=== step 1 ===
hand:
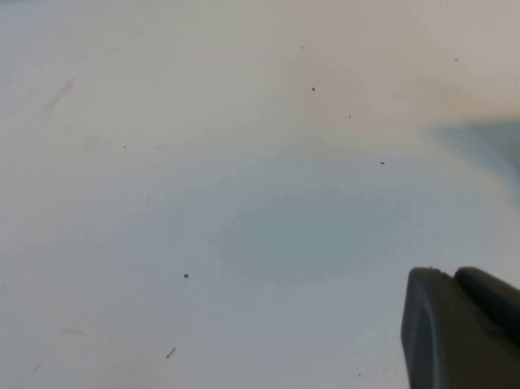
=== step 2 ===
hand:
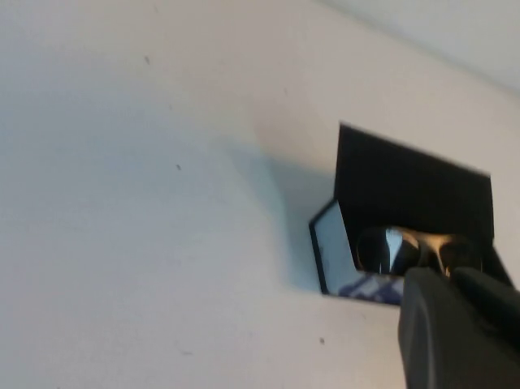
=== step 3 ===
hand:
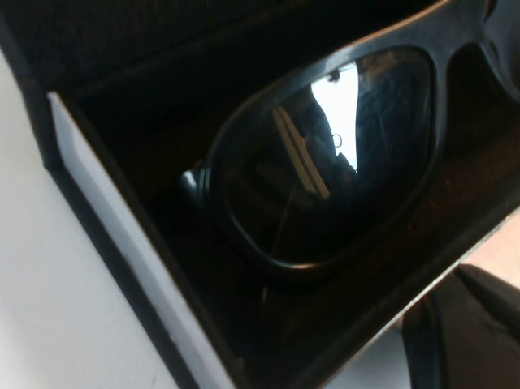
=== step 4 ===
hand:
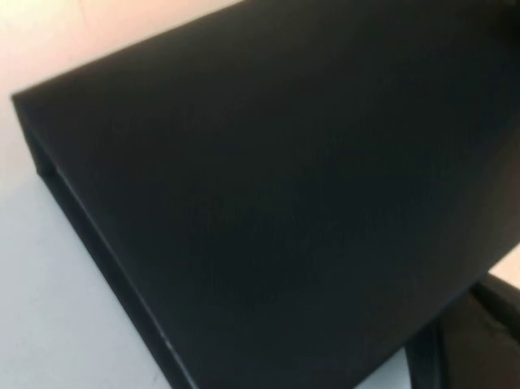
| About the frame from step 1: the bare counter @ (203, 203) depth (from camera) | 12.7 inches. |
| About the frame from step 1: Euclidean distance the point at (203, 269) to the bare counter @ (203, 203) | 2.1 inches. |
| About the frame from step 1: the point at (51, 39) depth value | 18.7 inches. |
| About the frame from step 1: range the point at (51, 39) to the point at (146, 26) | 3.6 inches. |
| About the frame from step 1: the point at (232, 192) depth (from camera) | 12.9 inches. |
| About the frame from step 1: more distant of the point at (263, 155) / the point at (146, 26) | The point at (146, 26). |
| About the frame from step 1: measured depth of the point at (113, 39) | 18.5 inches. |
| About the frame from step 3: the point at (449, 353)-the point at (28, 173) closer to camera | The point at (449, 353). |
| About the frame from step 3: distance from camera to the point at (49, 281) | 4.2 inches. |
